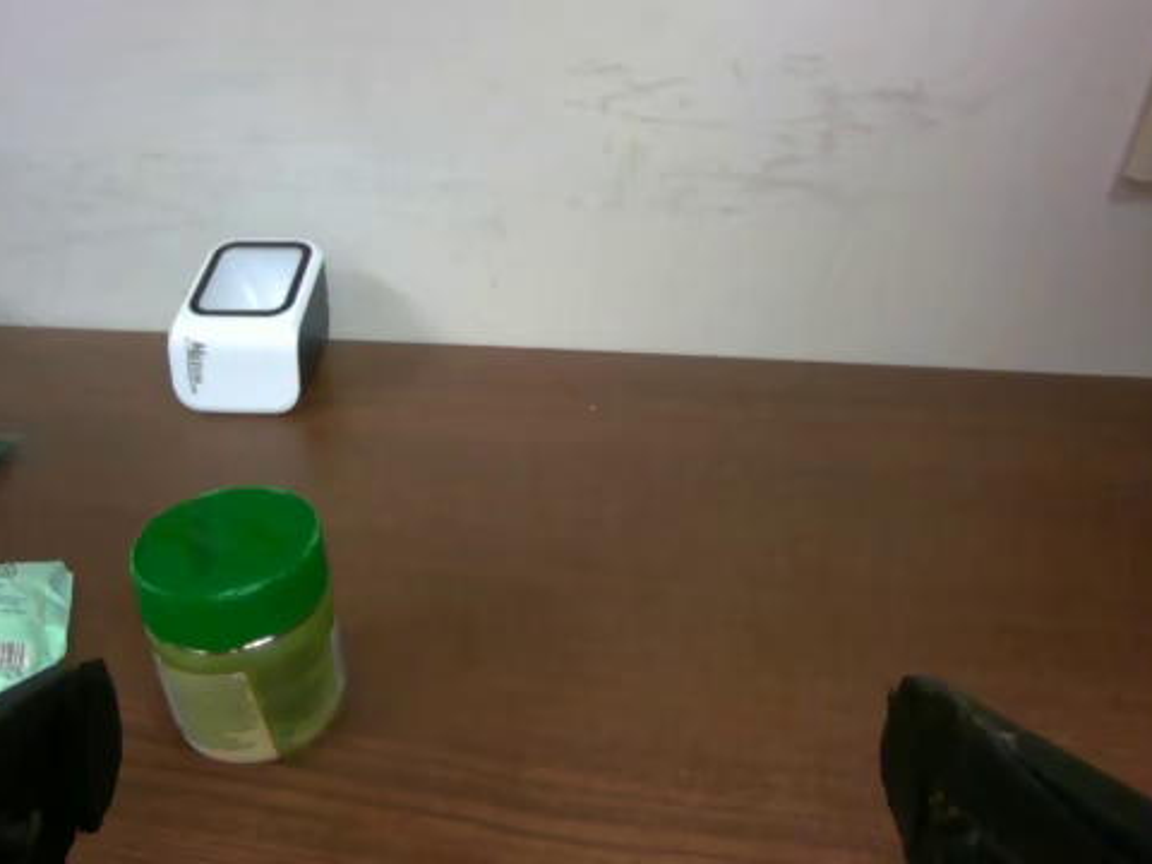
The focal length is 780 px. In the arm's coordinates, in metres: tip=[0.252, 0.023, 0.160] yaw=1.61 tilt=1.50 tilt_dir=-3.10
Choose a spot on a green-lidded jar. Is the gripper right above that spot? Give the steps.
Green-lidded jar: at (229, 555)
Going straight down, the gripper lands: below the image
Gap right in the image: about -0.088 m
Gap up in the image: about 0.145 m
Image right, in the arm's axes = (cos(yaw), sin(yaw)) = (cos(1.61), sin(1.61)) = (-0.039, 0.999)
Image up, in the arm's axes = (-sin(yaw), cos(yaw)) = (-0.999, -0.039)
Move = gap right * image right + gap up * image up = -0.088 * (-0.039, 0.999) + 0.145 * (-0.999, -0.039) = (-0.141, -0.094) m
Target = tip + move = (0.252, 0.023) + (-0.141, -0.094) = (0.111, -0.071) m
Distance to move = sqrt((-0.141)^2 + (-0.094)^2) = 0.169 m
Lined up (within 0.02 m)? 0.169 >= 0.02, so no
